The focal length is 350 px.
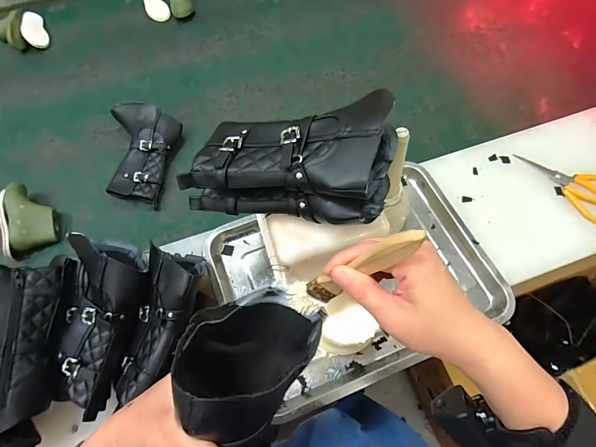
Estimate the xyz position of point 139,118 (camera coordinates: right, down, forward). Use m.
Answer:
(-0.313, -0.206, 0.695)

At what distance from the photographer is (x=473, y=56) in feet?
2.626

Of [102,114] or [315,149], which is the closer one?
[315,149]

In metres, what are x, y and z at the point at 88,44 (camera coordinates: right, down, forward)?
(-0.523, -0.445, 0.877)

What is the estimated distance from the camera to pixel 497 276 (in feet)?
1.659

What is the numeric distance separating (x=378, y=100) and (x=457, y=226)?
0.953 feet

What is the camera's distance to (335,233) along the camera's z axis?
385mm

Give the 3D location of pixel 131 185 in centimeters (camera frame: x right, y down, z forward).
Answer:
(-30.5, -7.0, 64.6)

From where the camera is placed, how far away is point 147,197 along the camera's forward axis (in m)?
0.640

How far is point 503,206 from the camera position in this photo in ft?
1.900

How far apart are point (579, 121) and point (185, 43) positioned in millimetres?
850

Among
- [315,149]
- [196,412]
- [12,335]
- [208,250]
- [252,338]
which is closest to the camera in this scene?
[196,412]

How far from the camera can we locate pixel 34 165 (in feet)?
2.274

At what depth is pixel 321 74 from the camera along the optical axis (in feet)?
2.620

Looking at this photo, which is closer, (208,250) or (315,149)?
(315,149)

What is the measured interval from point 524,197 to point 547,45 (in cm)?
49.4

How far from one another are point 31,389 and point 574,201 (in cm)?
80.2

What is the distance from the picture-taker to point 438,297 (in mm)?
225

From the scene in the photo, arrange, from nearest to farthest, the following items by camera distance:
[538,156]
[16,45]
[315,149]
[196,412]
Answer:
[196,412], [315,149], [538,156], [16,45]

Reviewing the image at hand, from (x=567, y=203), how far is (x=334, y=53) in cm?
56.5

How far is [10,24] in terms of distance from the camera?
0.842 metres

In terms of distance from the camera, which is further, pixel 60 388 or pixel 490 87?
pixel 490 87

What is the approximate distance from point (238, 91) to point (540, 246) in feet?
2.154
